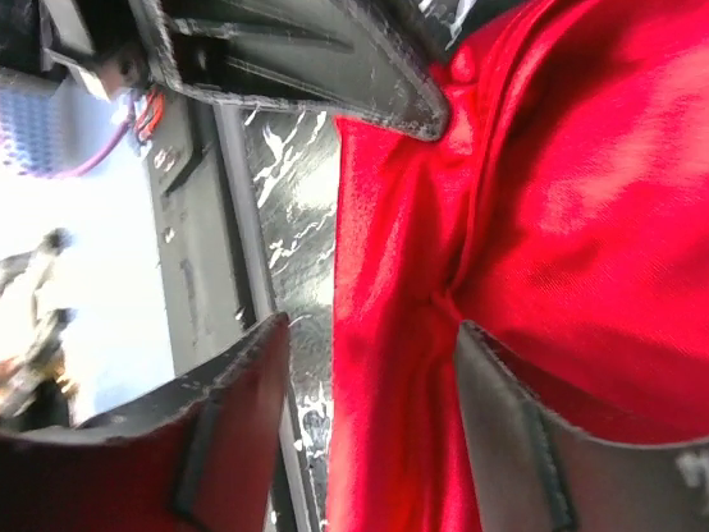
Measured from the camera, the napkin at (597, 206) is 12.7 cm away.
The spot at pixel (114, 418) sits 7.8 cm from the camera.
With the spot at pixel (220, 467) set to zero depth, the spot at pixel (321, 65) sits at 4.6 cm.
